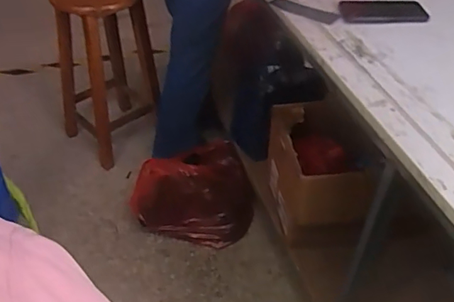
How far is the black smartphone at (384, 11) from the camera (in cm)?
102.3
